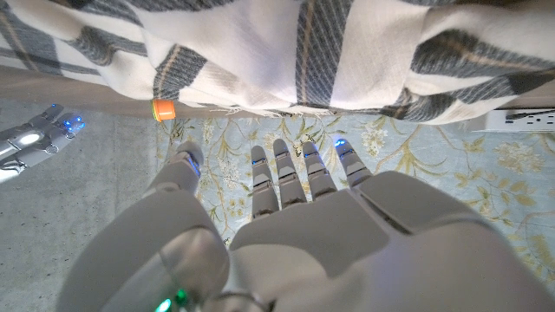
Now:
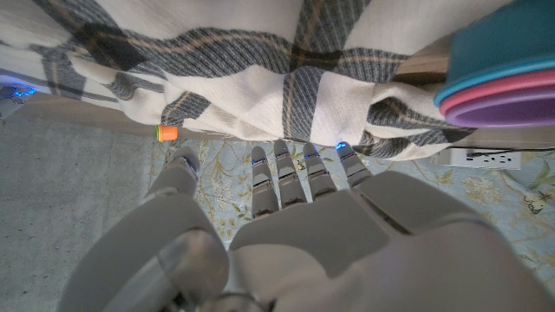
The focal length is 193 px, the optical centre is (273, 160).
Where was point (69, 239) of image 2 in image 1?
[84, 224]
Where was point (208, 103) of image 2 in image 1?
[202, 62]
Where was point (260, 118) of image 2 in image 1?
[267, 77]
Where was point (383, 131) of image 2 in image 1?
[428, 84]
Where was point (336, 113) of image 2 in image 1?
[367, 61]
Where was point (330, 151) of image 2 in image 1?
[344, 122]
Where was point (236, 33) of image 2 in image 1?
out of view
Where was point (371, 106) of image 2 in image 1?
[419, 46]
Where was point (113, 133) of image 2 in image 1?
[114, 117]
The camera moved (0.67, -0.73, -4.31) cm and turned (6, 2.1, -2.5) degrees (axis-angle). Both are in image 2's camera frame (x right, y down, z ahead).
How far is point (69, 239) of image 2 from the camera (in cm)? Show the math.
Same point in image 1: (84, 224)
Lens distortion: small, but non-square pixels can throw off triangulation
Depth by eye ~ 79.8 cm
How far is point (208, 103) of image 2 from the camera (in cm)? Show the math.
Same point in image 1: (202, 62)
Lens distortion: small, but non-square pixels can throw off triangulation
Depth by eye ~ 24.7 cm
